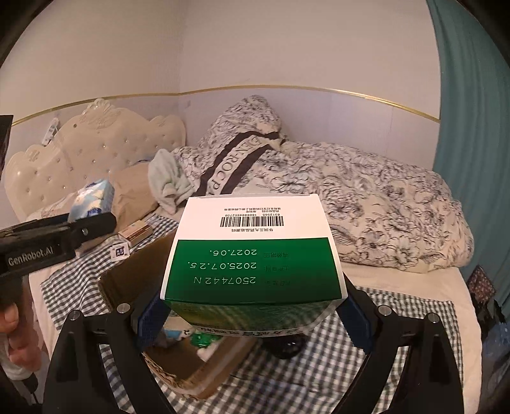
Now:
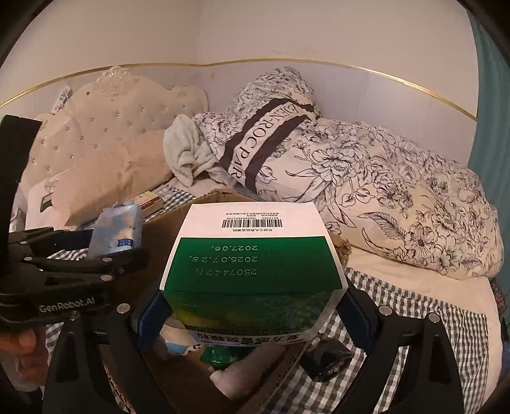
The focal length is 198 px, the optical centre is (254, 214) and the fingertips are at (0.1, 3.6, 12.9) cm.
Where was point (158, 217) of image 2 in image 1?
[149, 242]
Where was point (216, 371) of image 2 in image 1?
[202, 348]
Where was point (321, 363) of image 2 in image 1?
[281, 344]
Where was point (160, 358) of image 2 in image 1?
[161, 346]
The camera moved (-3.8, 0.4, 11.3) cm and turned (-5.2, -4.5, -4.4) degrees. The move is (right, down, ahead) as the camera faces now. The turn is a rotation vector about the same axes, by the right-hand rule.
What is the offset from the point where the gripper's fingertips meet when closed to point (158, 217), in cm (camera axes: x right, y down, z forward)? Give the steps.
In image 1: (149, 242)
Lens distortion: too large to triangulate
Depth by eye ≈ 24.7 cm
Right of the camera ≈ -13.2 cm
Down from the camera ≈ 0.4 cm
From the fingertips = (right, down, depth) - fingertips = (-13.2, 0.4, 24.7) - (0.1, 3.6, 12.9) = (-13.3, -3.2, 11.8) cm
If I closed now, would that point be between the fingertips? no
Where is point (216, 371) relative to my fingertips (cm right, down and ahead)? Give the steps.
In image 1: (202, 348)
Lens distortion: too large to triangulate
Depth by eye ≈ 17.9 cm
Right of the camera ≈ -4.6 cm
Down from the camera ≈ 19.0 cm
From the fingertips = (right, down, depth) - fingertips = (-4.6, 19.0, 17.9) - (0.1, 3.6, 12.9) = (-4.7, 15.4, 5.0) cm
If I closed now, would that point be between the fingertips? no
